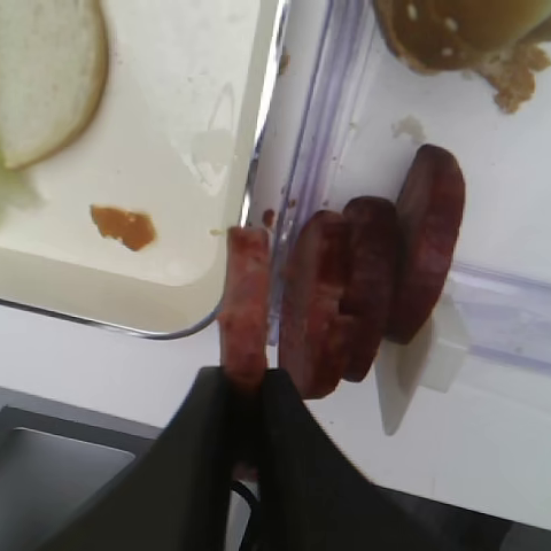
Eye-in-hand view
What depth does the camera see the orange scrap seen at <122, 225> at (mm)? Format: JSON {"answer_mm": 212}
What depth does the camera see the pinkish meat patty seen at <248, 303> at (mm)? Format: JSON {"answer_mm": 116}
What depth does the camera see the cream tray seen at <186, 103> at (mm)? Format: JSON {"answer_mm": 192}
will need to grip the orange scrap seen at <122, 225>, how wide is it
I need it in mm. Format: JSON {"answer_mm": 12}
